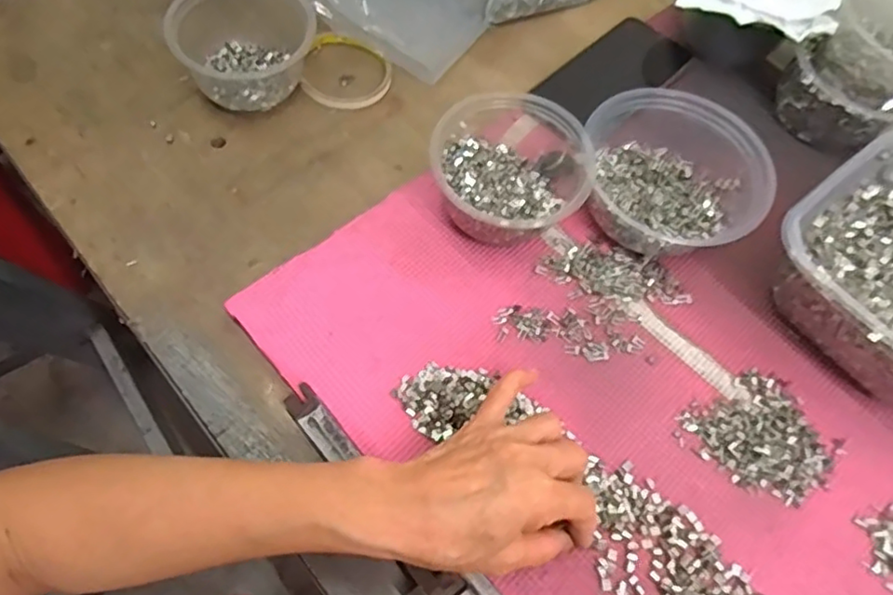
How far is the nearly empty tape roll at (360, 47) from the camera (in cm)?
55.9
